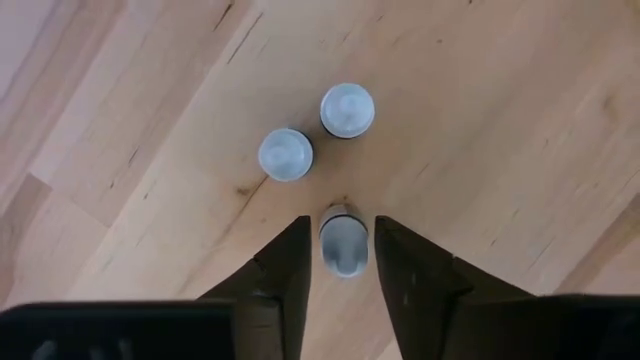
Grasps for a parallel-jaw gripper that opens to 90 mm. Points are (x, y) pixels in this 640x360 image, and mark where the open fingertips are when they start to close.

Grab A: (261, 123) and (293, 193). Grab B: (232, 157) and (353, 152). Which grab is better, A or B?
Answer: A

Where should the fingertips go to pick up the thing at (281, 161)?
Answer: [[269, 112], [306, 194]]

